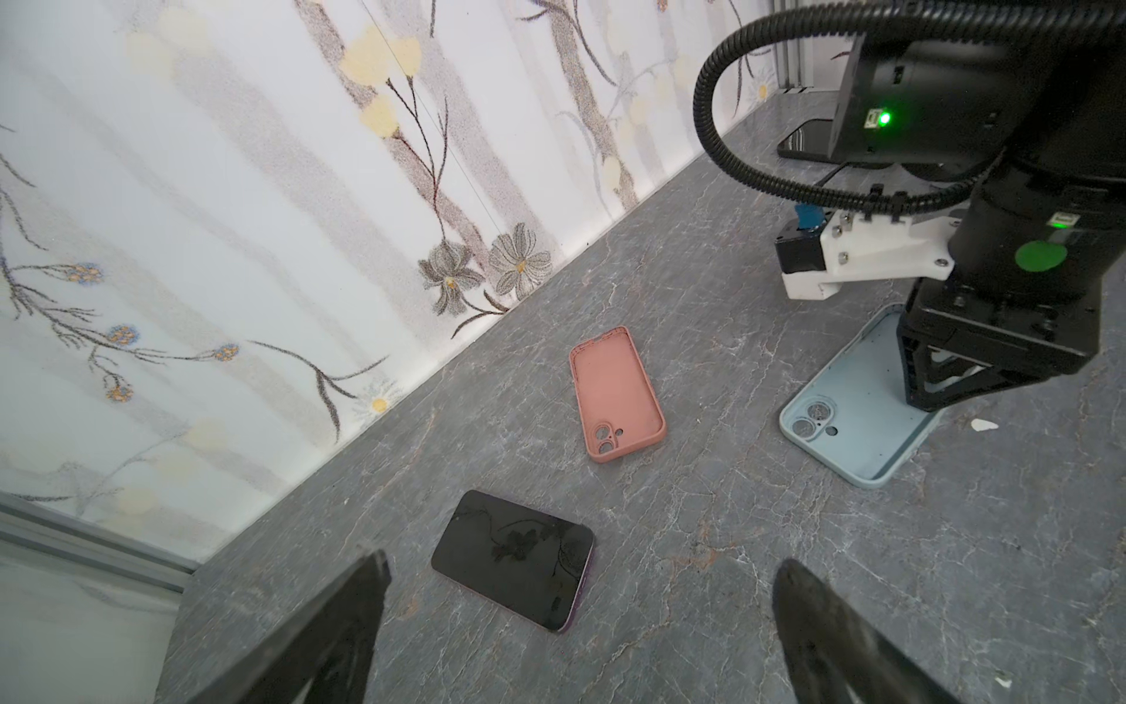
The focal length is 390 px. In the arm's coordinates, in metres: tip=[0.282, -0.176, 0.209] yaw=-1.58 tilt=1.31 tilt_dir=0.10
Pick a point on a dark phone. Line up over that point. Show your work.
Dark phone: at (512, 567)
Going straight down, the gripper lands at: (717, 702)
Gap right in the picture ≈ -0.140 m
Gap up in the picture ≈ 0.088 m
Picture right, in the arm's axes = (cos(yaw), sin(yaw)) = (cos(-1.58), sin(-1.58)) = (-0.009, -1.000)
Picture up, in the arm's axes = (-sin(yaw), cos(yaw)) = (1.000, -0.009)
Move = gap right · picture right + gap up · picture up = -0.140 · (-0.009, -1.000) + 0.088 · (1.000, -0.009) = (0.089, 0.139) m
Goal = tip + move = (0.282, -0.176) + (0.089, 0.139) = (0.371, -0.037) m
Length of the move = √(0.089² + 0.139²) = 0.165 m
Lined up to begin with (within 0.02 m)? 0.165 ≥ 0.02, so no
